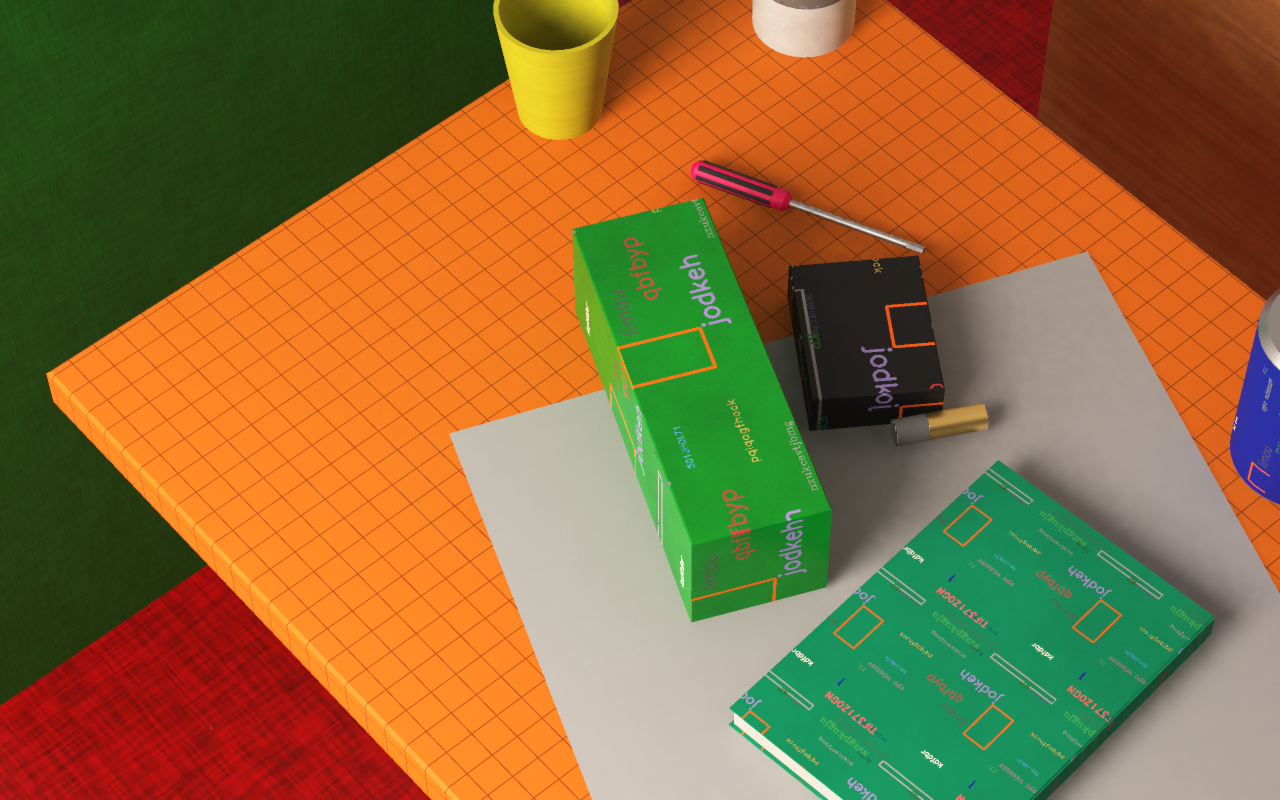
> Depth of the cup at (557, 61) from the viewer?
approx. 175 cm
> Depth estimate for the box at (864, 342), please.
approx. 169 cm
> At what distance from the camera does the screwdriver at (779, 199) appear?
approx. 177 cm
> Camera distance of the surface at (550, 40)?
approx. 182 cm
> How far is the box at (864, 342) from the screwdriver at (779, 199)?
approx. 12 cm
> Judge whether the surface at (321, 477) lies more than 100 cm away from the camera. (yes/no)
yes
